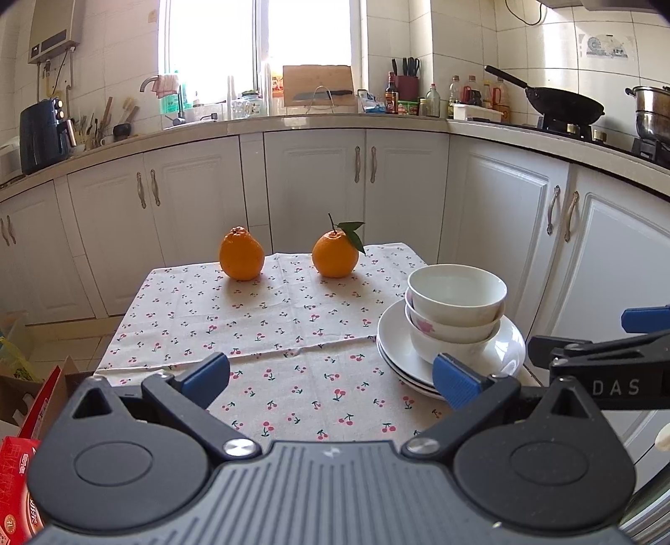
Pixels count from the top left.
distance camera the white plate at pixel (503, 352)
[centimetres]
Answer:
33.9 centimetres
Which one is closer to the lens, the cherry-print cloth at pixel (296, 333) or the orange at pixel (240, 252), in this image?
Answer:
The cherry-print cloth
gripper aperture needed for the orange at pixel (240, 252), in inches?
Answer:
3.5 inches
